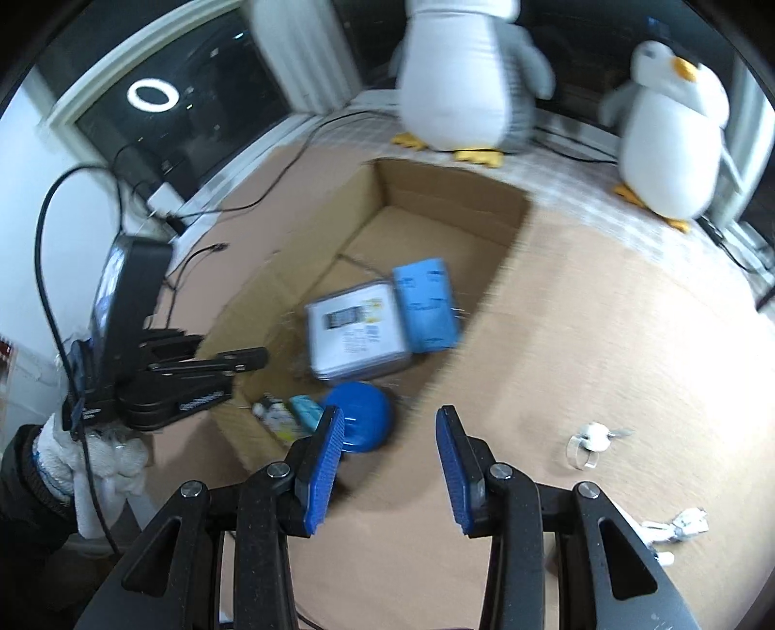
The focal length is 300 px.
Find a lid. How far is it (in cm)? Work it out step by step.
Position in the image: (360, 417)
Edge pixels: (346, 381), (379, 446)
Size in the image = sqrt((379 - 346)^2 + (446 - 381)^2) = 73 px
Real size ≈ 5.1 cm
Depth = focal length * real size / size in the image = 300 * 5.1 / 73 = 21.0 cm
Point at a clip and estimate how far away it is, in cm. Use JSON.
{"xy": [305, 409], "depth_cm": 20.7}
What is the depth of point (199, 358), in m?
0.212
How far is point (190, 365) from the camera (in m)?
0.171
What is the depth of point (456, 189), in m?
0.233
